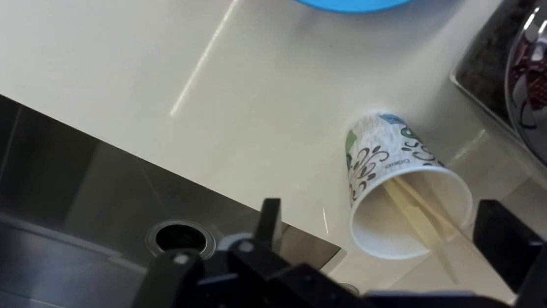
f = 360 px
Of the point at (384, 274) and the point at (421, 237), the point at (421, 237) is higher.
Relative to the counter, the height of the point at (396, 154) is nine centimetres.
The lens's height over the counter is thirty centimetres.
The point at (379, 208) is seven centimetres above the counter.
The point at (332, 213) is zero centimetres above the counter.
